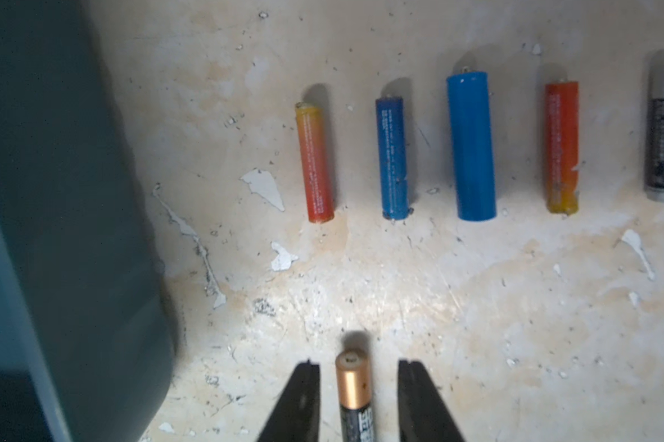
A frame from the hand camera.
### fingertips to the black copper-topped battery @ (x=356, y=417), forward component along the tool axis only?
about 3 cm

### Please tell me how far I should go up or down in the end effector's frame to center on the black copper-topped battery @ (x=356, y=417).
down by 6 cm

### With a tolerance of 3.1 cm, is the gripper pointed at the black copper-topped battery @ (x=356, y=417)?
no

